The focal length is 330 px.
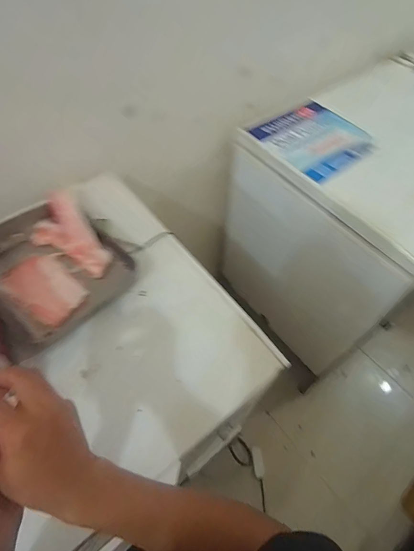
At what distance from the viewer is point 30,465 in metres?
0.29

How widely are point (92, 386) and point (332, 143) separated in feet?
2.96

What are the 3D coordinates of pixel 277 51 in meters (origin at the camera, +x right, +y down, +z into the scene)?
(0.213, -0.683, 1.004)

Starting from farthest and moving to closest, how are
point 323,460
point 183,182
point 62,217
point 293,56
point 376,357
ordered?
point 376,357
point 323,460
point 183,182
point 293,56
point 62,217

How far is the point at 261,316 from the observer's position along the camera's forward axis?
1.61m

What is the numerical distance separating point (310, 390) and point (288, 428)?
0.19 m

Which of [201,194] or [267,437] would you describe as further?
[267,437]

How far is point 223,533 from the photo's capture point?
34.6 centimetres

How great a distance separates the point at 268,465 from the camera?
1406 mm

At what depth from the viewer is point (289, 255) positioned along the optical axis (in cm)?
150.6

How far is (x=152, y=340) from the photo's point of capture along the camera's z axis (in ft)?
2.03

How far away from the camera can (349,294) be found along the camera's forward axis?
1.41m

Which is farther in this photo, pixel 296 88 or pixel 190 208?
pixel 190 208

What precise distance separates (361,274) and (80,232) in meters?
1.12

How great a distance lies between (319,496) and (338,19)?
170.7 cm

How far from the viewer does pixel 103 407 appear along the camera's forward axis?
557 millimetres

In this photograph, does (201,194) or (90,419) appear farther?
(201,194)

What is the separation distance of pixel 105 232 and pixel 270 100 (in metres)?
0.77

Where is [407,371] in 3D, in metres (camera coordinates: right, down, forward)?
(0.958, 0.461, 1.578)

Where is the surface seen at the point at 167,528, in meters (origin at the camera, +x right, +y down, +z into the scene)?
(-0.041, 0.260, 0.339)

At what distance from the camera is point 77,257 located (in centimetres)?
69.9

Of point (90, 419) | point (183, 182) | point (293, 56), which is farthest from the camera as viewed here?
point (183, 182)

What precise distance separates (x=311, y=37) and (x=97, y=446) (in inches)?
48.05
